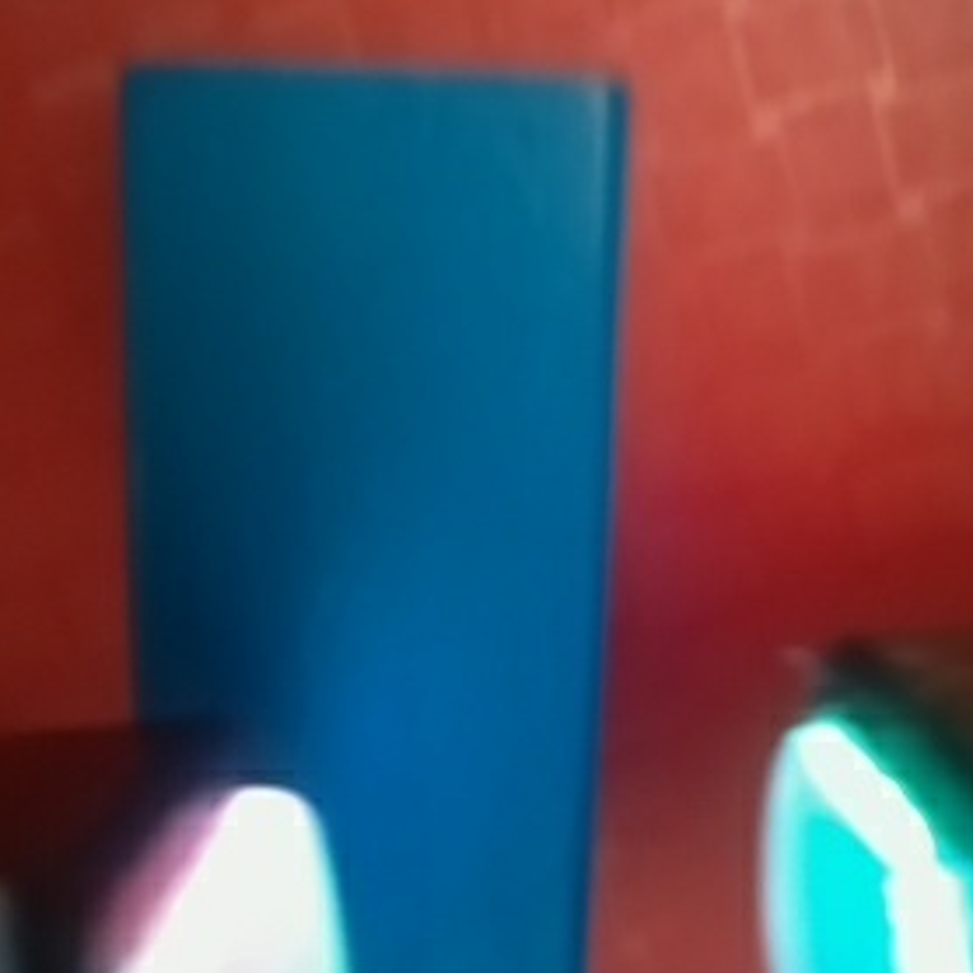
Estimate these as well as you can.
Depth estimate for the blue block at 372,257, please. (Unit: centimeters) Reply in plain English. From the viewpoint of this photo, the blue block at 372,257 is 6.9 centimeters away.
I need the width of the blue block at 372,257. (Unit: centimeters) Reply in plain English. A grasp on the blue block at 372,257 requires a jaw opening of about 3.0 centimeters.
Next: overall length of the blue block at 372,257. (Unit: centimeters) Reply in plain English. Tip to tip, the blue block at 372,257 measures about 5.6 centimeters.
